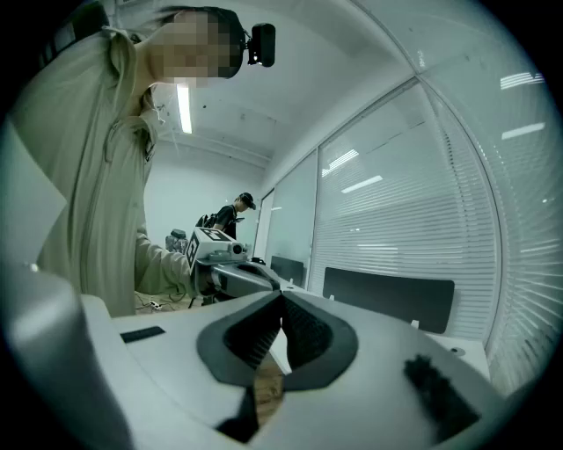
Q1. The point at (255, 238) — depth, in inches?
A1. About 125.7 inches.

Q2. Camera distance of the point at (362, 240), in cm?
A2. About 78.5 centimetres.

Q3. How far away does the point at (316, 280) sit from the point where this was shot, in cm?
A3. About 107.0 centimetres.

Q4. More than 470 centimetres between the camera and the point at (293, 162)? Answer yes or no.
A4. No.

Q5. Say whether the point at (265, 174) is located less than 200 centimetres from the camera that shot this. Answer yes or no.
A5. No.

